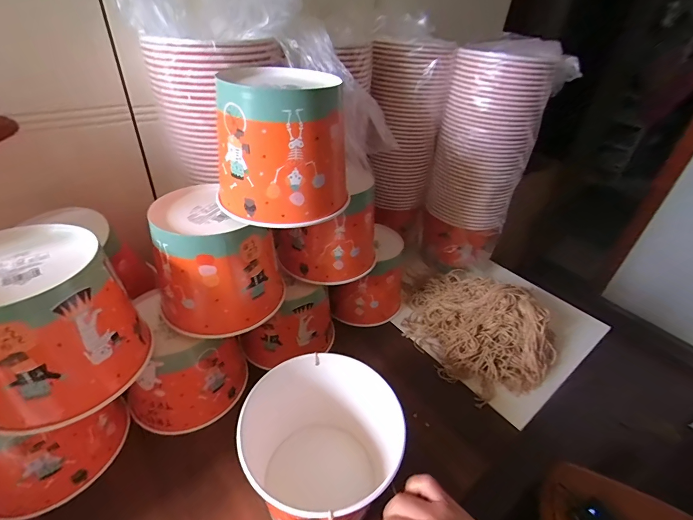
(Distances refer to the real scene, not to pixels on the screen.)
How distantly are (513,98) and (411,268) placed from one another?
0.389 metres

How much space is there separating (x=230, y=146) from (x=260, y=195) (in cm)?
5.6

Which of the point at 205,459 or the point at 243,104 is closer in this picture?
the point at 243,104

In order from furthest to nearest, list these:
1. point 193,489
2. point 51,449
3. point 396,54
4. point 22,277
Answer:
point 396,54 → point 193,489 → point 51,449 → point 22,277

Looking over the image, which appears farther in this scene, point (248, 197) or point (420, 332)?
point (420, 332)

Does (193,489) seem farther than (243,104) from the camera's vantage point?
Yes

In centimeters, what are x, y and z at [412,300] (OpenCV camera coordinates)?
(13.4, 8.3, 71.4)

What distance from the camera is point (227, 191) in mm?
390

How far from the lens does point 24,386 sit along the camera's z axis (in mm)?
300

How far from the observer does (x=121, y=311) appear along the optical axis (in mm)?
357

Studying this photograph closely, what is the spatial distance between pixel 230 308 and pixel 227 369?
0.111m

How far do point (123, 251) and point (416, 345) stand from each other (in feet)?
1.595

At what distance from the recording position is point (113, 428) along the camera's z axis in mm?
434

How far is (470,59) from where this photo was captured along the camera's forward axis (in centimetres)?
58.1

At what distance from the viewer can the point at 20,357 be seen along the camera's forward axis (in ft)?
0.949

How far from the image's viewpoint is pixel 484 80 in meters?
0.573

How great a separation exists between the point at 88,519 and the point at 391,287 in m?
0.497

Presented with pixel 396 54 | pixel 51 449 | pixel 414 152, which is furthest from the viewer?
pixel 414 152

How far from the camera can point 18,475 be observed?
0.357m

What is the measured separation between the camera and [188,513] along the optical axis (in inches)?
15.66

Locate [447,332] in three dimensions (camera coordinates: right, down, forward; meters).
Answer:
(0.174, 0.125, 0.607)

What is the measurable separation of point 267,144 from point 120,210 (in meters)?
0.405

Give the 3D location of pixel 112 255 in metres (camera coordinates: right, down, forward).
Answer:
(-0.310, -0.006, 0.466)
